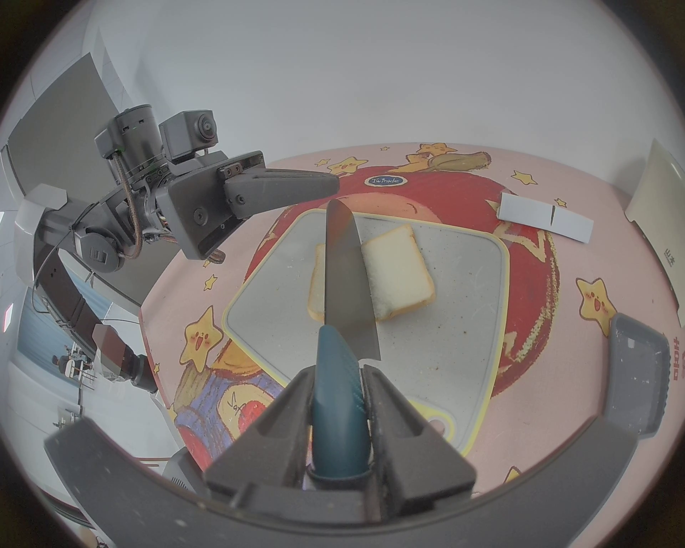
What's the distance from my viewpoint to pixel (308,148)?
Options: 448 mm | 950 mm | 1385 mm | 652 mm
448 mm
What's the distance from my viewpoint to pixel (329,182)?
Options: 106 mm | 157 mm
106 mm
What's the distance from my viewpoint to pixel (471,411)?
Options: 29 mm | 85 mm | 50 mm
85 mm
What's the distance from my viewpoint to pixel (259,205)?
Options: 110 mm | 408 mm | 785 mm | 212 mm
110 mm
What's the distance from my viewpoint to pixel (201,137)?
Options: 41 mm | 89 mm
89 mm
What's the distance from my viewpoint to pixel (486,358)?
Options: 100 mm | 233 mm | 152 mm
100 mm
What's the camera's distance to pixel (289,116)?
Options: 104 mm | 160 mm | 247 mm | 381 mm
381 mm
Between pixel (308,148) and pixel (289,116), how far is it?
Options: 57 mm | 102 mm
102 mm
